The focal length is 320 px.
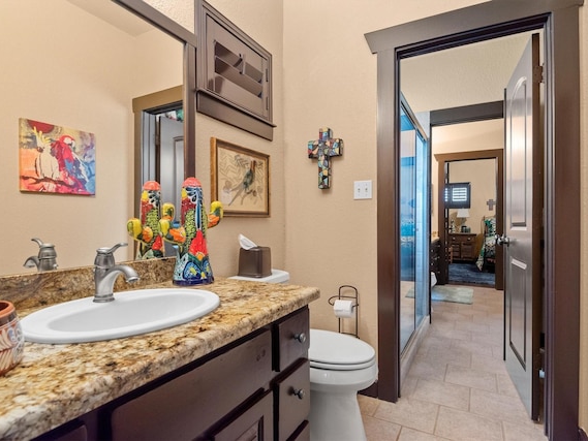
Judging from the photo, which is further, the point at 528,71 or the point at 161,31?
the point at 528,71

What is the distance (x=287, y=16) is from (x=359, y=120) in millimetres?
914

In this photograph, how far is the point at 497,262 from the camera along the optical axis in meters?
4.57

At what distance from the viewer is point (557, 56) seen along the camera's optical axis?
1.45m

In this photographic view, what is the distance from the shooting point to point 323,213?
6.55 feet

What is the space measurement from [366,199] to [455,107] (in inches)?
113

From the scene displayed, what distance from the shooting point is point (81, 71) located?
3.34 ft

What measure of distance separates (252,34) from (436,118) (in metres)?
2.98

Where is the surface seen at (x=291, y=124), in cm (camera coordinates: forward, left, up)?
(210, 1, 63)

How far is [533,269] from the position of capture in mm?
1623

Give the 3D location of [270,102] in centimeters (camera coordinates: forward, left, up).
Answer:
(198, 14, 73)

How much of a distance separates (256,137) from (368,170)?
0.68 m

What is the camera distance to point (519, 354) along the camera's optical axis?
6.21 feet

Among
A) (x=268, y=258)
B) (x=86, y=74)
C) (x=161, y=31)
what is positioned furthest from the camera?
(x=268, y=258)

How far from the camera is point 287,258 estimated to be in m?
2.13

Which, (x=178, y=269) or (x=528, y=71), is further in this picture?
(x=528, y=71)

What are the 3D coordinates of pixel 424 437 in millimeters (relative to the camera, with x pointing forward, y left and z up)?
(1527, -630, -1047)

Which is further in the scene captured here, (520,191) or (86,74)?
(520,191)

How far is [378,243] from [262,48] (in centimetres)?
136

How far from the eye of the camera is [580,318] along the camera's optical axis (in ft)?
4.68

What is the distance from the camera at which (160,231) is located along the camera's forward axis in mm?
1177

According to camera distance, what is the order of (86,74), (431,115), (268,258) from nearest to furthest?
(86,74), (268,258), (431,115)

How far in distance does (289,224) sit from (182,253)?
100cm
